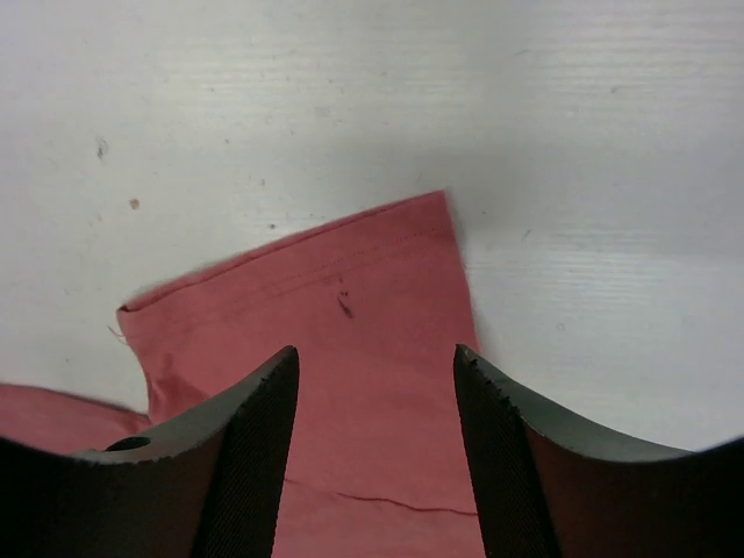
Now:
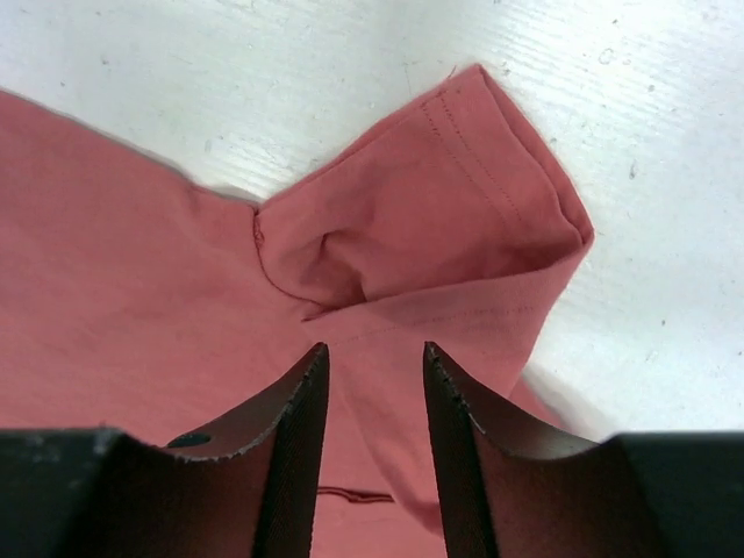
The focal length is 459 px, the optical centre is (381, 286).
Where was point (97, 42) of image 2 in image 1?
[69, 349]
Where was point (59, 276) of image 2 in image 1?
hidden
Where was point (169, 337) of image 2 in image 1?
hidden
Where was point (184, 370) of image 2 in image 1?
hidden
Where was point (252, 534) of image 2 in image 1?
on the gripper
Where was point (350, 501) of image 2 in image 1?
out of view
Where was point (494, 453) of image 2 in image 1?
on the gripper
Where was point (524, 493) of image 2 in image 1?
on the gripper
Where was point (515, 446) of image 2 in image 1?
on the gripper
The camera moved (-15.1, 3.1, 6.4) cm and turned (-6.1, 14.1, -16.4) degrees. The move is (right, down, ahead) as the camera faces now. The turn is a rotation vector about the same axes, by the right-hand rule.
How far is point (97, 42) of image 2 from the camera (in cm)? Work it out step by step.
Match in image 1: (69, 349)
Lens distortion: small
Corrected for the turn = (69, 349) rotated by (6.1, -14.1, 16.4) degrees = (-133, 178)
Parallax in x = -133 − 97 = -230 px
Pixels from centre = -133 − 381 = -514 px
Depth = (focal length × move right − pixels from centre × move ahead) ÷ parallax = (459 × (-15.1) − (-514) × 6.4) ÷ (-230) = (-6930.9 − (-3289.6)) ÷ (-230) = -3641.3 ÷ (-230) = 15.8 cm
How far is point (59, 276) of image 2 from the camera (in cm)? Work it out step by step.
Match in image 1: hidden, so can't triangulate
Estimated depth ≈ 20.3 cm
